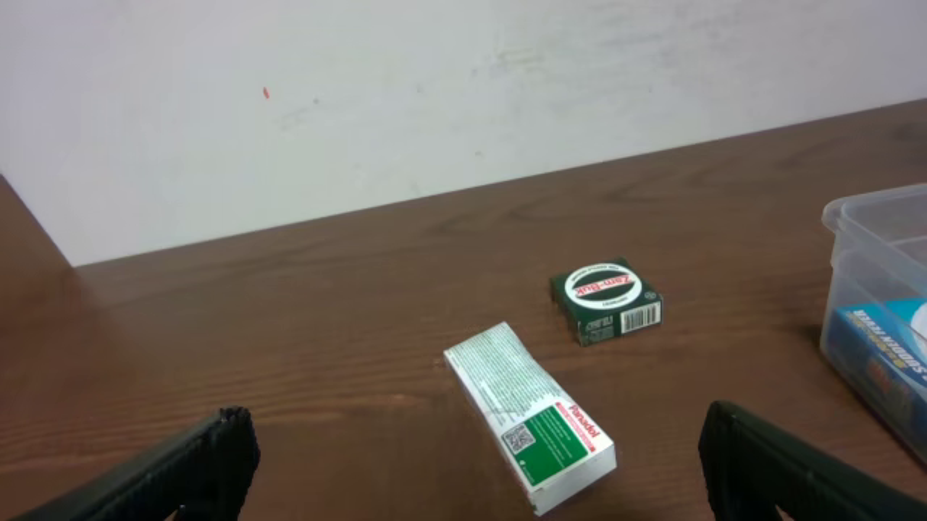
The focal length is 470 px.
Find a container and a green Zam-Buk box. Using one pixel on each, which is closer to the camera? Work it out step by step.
Container: pixel (874, 345), depth: about 24.5 cm
Green Zam-Buk box: pixel (610, 303), depth: about 33.5 cm
Comparison: 24.5 < 33.5
Closer to the camera: container
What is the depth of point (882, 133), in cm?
51.8
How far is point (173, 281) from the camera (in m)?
0.554
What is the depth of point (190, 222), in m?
0.625
